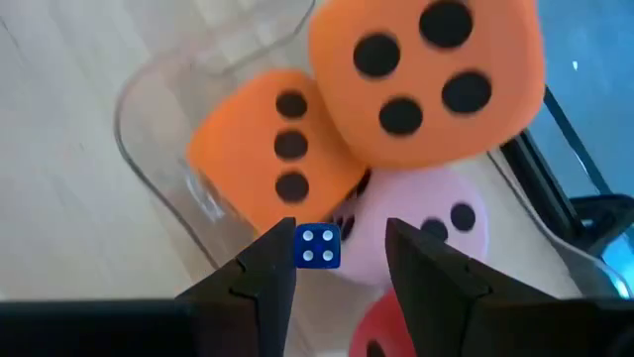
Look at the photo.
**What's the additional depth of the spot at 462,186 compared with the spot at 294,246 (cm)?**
7.2 cm.

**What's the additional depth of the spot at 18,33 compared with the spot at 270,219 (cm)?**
5.8 cm.

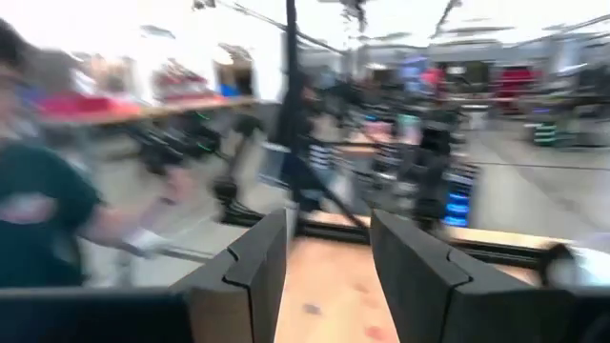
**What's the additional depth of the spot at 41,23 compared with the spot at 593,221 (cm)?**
45.2 cm.

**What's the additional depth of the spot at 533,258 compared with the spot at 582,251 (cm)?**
24.6 cm.

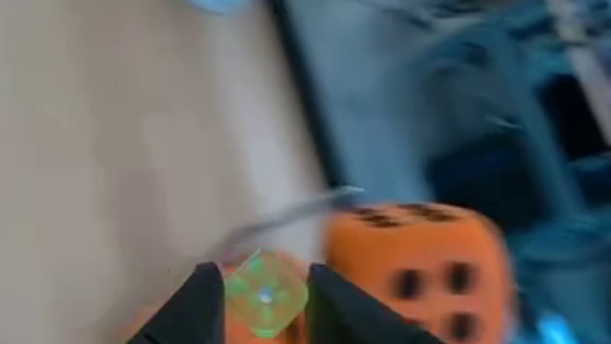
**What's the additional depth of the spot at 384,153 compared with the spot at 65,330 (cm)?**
236.2 cm.

